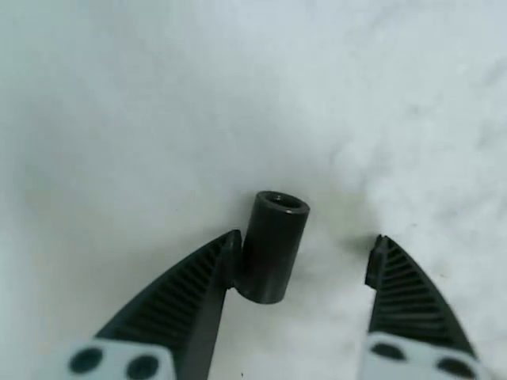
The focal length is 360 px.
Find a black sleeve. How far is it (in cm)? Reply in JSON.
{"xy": [273, 248], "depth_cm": 12.7}
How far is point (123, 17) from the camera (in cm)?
13.2
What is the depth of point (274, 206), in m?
0.12
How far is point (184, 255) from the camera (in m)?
0.16
